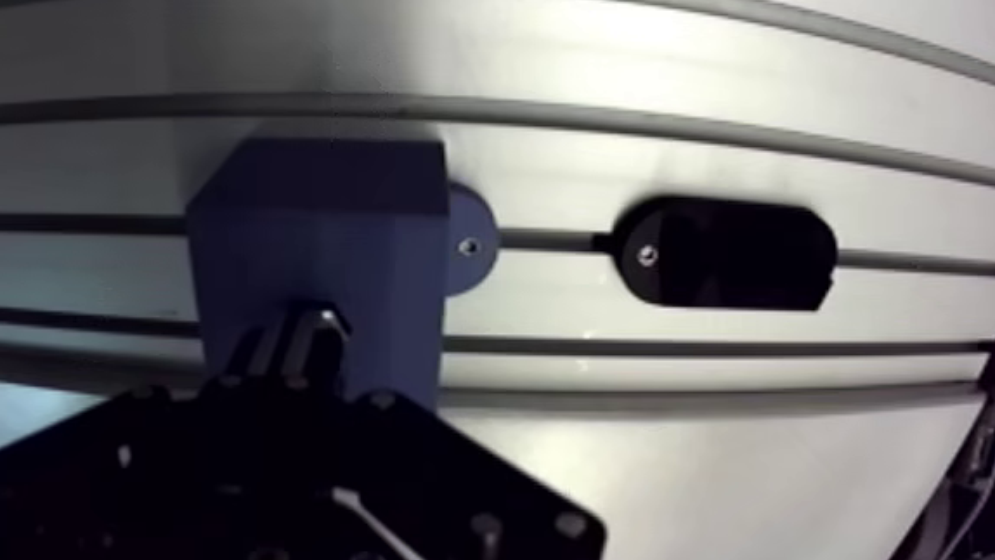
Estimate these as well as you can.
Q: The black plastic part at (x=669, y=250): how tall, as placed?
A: roughly 3.0 centimetres
